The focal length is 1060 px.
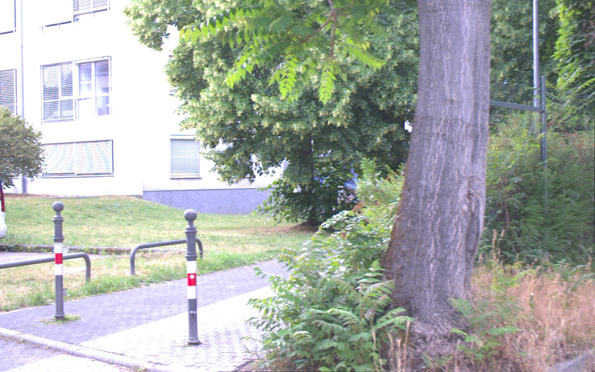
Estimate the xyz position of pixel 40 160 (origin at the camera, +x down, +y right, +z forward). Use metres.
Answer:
(-0.78, -9.00, 37.47)

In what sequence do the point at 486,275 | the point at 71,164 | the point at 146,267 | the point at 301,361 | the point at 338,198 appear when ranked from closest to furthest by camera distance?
the point at 301,361, the point at 486,275, the point at 146,267, the point at 338,198, the point at 71,164

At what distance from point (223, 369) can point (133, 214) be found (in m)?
25.1

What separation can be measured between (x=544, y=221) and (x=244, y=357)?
314 centimetres

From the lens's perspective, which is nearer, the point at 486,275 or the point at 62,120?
the point at 486,275

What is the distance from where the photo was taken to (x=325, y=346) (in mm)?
6718

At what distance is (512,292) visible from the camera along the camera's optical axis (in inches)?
275

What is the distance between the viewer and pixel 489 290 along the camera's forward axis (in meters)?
7.39

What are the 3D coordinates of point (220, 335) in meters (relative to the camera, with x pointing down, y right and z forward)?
(1.29, -0.63, 9.01)

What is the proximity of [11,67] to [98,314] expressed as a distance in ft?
116

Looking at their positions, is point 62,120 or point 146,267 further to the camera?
point 62,120

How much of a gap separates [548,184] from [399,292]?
3.39 m

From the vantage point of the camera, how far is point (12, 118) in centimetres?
3718

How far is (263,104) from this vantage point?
76.2ft

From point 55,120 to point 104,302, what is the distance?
31.9 meters

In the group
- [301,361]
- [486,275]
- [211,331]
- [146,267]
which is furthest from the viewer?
[146,267]

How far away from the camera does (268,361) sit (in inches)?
295

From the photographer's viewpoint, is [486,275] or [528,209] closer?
[486,275]

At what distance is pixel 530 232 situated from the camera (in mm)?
9233

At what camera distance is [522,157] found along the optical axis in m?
9.46

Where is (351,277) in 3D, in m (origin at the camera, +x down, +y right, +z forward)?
(0.67, 0.40, 7.50)

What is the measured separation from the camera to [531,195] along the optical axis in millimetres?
9444

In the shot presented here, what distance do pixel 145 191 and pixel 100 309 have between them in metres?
28.1
